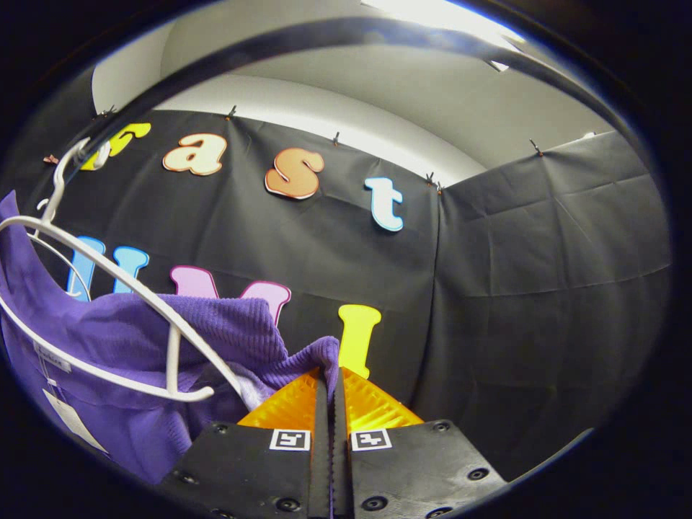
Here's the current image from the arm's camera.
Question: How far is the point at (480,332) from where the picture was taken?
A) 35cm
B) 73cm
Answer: B

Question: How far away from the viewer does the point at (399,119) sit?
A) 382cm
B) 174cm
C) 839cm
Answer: B

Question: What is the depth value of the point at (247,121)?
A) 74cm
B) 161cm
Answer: A

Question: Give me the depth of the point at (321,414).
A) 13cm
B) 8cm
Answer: B

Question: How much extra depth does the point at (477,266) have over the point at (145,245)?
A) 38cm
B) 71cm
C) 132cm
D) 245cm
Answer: A

